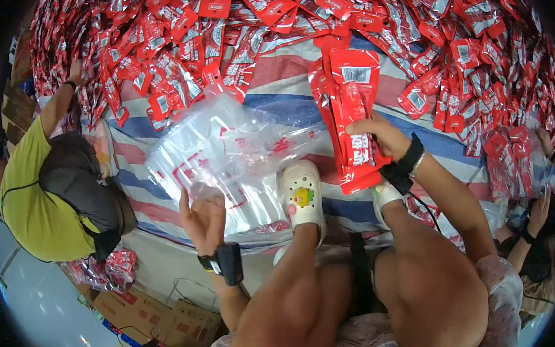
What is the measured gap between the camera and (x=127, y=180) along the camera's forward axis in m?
0.631

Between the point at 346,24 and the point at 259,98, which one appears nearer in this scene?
the point at 346,24

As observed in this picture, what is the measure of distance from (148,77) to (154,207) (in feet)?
1.548

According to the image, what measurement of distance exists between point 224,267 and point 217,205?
0.112m

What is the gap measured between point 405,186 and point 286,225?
351 millimetres

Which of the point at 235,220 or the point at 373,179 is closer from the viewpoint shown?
the point at 373,179

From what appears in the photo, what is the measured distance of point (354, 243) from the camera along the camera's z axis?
1.286ft

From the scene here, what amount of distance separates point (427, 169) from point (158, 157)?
2.226 feet

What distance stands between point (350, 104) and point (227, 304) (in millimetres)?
408

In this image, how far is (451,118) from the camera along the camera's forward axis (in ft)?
1.172

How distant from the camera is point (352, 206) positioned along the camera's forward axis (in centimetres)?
54.9

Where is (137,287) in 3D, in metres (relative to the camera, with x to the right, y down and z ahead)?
(-1.135, 0.909, 1.091)

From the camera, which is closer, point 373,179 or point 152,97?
point 373,179

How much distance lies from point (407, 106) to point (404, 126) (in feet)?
0.178

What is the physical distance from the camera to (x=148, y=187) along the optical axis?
60.6 centimetres

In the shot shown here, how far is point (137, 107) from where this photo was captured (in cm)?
50.5

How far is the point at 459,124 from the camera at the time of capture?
14.15 inches

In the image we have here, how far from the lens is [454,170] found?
43.9 centimetres

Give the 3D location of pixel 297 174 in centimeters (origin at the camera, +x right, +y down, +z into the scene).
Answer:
(4.6, 0.2, 45.5)

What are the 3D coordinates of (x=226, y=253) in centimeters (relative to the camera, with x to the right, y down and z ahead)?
(-7.9, 12.2, 27.9)

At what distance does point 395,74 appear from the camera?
1.176 feet
